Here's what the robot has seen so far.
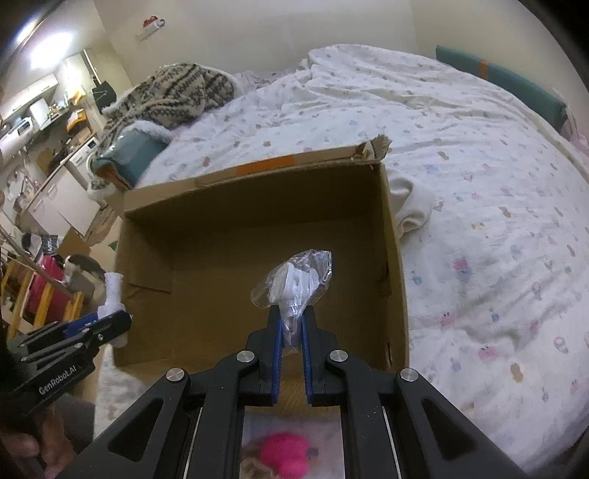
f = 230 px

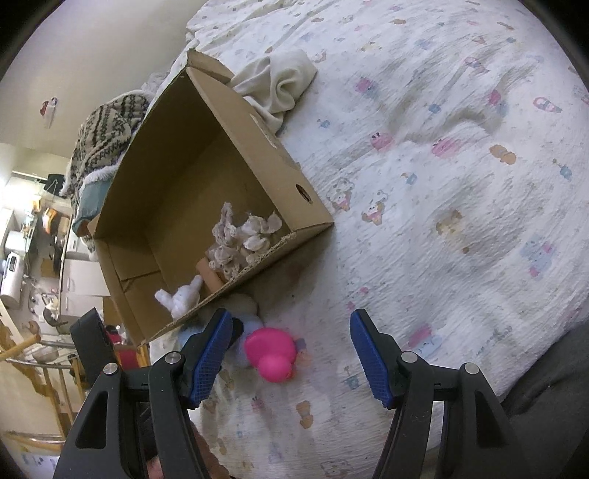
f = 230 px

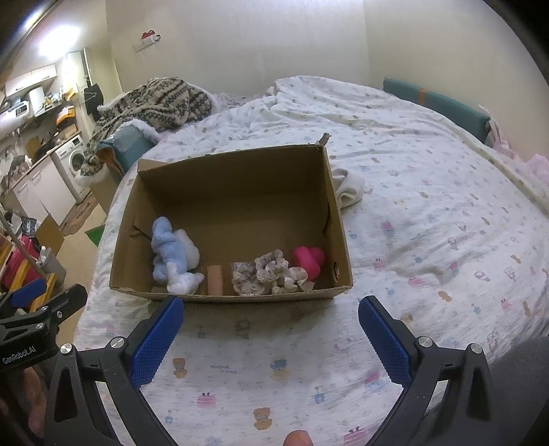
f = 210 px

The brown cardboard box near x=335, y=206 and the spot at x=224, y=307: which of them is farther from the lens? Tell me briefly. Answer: It would be the spot at x=224, y=307.
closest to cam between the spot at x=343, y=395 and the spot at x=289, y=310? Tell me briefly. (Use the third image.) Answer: It's the spot at x=343, y=395.
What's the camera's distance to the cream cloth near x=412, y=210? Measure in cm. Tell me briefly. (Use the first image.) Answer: It's about 24 cm away.
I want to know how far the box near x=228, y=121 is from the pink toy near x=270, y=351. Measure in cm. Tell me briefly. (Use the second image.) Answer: Estimated: 18 cm.
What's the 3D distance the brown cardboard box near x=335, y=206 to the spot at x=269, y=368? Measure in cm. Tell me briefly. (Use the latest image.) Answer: I'd say 20 cm.
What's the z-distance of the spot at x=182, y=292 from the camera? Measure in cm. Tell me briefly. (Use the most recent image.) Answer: Close to 24 cm.
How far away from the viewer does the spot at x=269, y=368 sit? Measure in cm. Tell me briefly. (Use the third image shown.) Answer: Approximately 21 cm.
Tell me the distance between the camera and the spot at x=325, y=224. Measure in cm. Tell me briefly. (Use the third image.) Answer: 29 cm or so.
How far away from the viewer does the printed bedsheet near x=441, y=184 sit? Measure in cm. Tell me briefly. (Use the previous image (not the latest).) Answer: Close to 13 cm.
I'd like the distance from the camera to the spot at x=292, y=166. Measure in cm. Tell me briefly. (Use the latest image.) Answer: Close to 29 cm.
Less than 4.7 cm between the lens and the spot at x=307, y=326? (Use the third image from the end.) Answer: no
